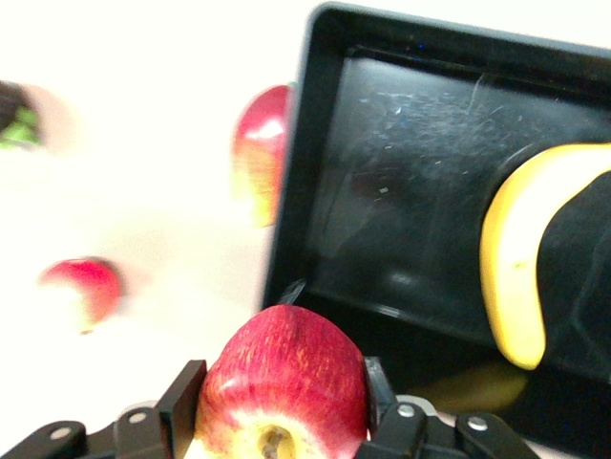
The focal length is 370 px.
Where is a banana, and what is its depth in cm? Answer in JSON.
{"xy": [552, 177], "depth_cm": 25.9}
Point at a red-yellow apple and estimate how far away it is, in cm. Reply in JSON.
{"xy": [283, 396], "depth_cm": 12.4}
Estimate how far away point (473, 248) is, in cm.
31.9
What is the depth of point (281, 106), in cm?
26.6
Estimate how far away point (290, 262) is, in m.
0.304
